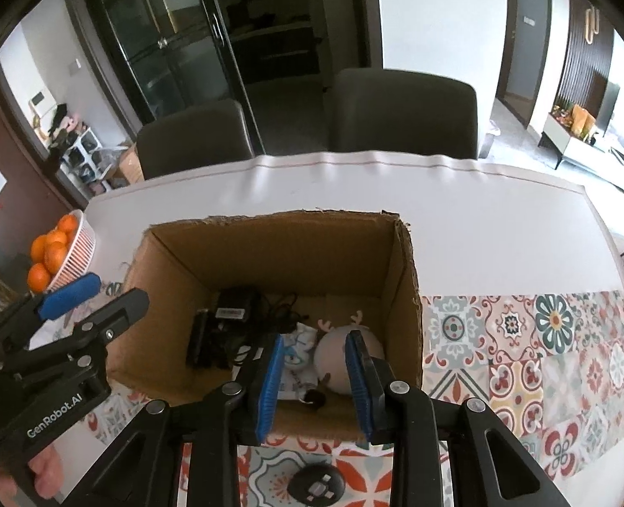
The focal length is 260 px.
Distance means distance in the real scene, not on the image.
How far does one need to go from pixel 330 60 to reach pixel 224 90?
60.9cm

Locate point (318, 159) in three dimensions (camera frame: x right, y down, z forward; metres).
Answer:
(0.013, -0.181, 0.472)

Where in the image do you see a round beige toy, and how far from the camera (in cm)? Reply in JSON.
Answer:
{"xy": [334, 361], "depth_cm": 22.9}

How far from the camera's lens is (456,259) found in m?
0.316

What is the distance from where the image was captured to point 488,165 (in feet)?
1.359

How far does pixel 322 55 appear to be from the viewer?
111.5cm

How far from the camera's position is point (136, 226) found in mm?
467

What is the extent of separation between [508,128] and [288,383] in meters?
2.844

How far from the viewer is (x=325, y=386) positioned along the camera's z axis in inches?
9.07

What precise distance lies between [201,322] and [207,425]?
24.1 centimetres

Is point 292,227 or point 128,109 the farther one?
point 128,109

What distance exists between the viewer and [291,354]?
25.9cm

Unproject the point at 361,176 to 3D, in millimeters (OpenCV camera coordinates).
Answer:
(85, -135, 431)

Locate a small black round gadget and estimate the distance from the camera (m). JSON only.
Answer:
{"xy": [317, 485], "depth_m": 0.174}

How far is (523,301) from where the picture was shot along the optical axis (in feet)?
0.863

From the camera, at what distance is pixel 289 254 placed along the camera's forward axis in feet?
0.764

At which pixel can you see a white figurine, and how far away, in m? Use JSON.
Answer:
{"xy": [299, 361], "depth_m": 0.255}

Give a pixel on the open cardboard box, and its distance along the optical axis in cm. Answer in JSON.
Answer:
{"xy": [406, 278], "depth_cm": 16.5}

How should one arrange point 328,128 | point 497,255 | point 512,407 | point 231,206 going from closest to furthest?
1. point 512,407
2. point 497,255
3. point 231,206
4. point 328,128

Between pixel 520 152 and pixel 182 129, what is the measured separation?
7.866 feet

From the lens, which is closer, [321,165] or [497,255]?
[497,255]
